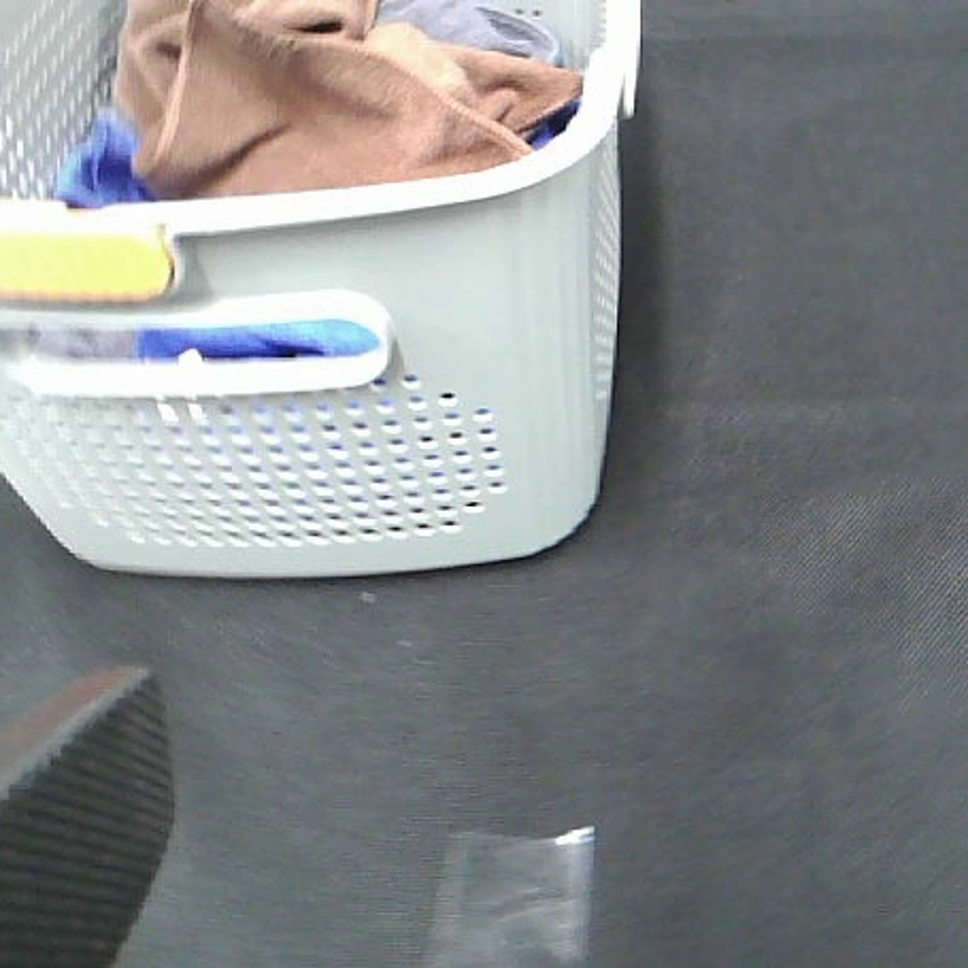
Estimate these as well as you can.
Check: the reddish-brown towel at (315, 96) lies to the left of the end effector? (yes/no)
yes
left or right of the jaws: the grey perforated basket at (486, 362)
left
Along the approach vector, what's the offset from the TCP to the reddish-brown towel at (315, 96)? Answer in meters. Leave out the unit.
0.383
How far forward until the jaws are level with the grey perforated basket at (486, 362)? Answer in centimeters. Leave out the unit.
22.0
